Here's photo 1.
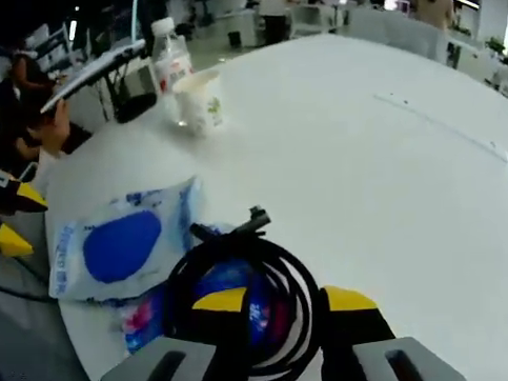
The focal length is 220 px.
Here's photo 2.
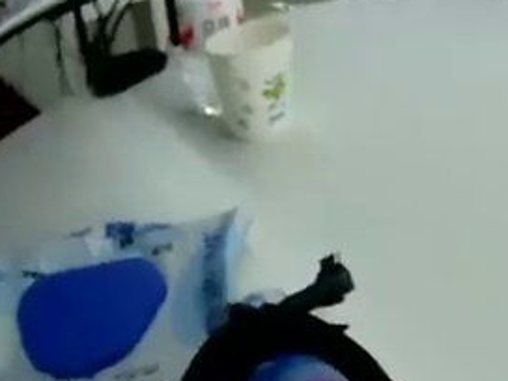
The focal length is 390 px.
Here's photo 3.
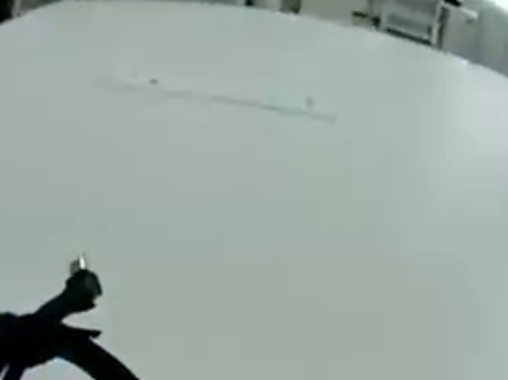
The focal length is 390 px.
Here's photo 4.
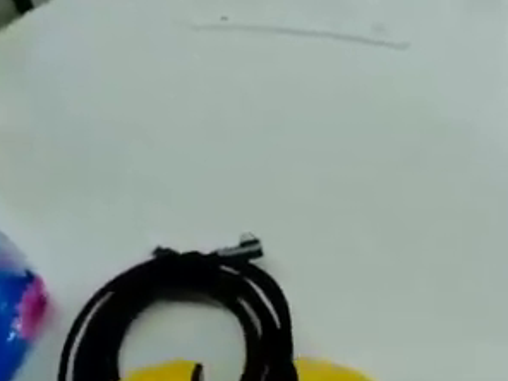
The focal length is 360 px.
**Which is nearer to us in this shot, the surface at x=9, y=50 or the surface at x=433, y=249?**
The surface at x=433, y=249.

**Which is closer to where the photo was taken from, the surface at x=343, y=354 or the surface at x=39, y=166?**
The surface at x=343, y=354.

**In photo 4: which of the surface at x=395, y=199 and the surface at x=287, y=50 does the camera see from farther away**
The surface at x=287, y=50.

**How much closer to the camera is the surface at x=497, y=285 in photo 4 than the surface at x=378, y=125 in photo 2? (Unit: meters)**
0.143 m.

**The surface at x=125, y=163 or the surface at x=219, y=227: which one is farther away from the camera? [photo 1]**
The surface at x=125, y=163.

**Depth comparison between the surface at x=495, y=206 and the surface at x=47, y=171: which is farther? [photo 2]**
The surface at x=47, y=171.

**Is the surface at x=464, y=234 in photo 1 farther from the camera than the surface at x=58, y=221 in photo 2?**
Nope.

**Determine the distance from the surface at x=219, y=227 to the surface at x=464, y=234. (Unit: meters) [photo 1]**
About 0.242 m.

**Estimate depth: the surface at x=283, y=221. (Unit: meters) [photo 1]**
About 0.193 m.

